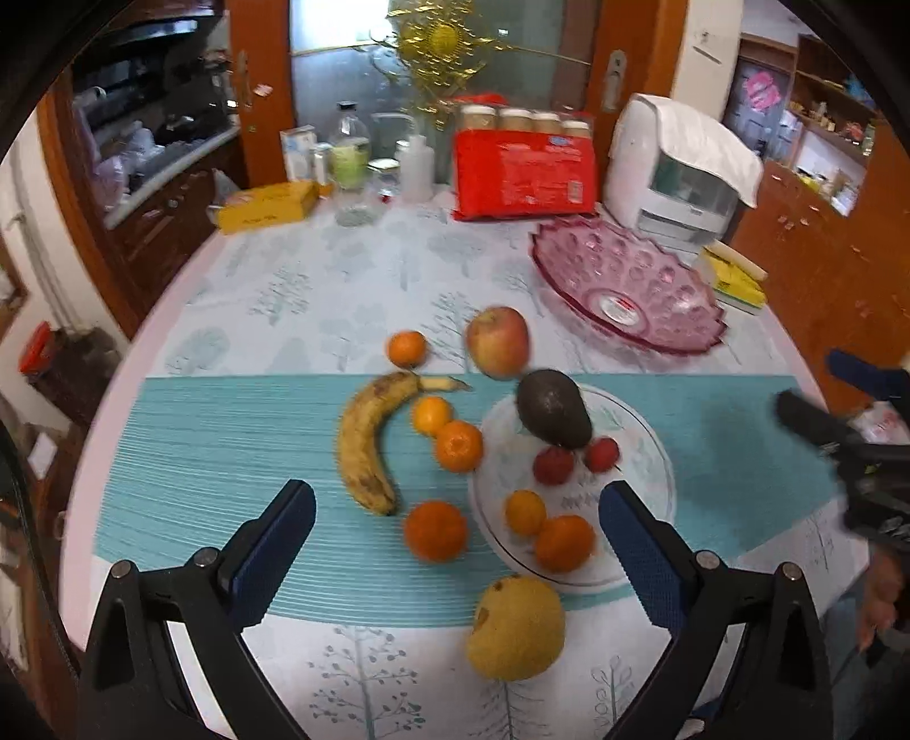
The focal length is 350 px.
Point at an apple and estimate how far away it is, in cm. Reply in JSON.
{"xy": [499, 340], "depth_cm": 31.1}
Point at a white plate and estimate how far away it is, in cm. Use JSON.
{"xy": [653, 455], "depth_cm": 30.2}
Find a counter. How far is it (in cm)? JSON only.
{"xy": [319, 296], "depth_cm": 40.8}
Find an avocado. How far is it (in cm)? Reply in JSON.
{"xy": [553, 407], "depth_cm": 27.7}
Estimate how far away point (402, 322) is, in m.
0.387
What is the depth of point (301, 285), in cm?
42.1
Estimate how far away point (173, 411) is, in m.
0.293
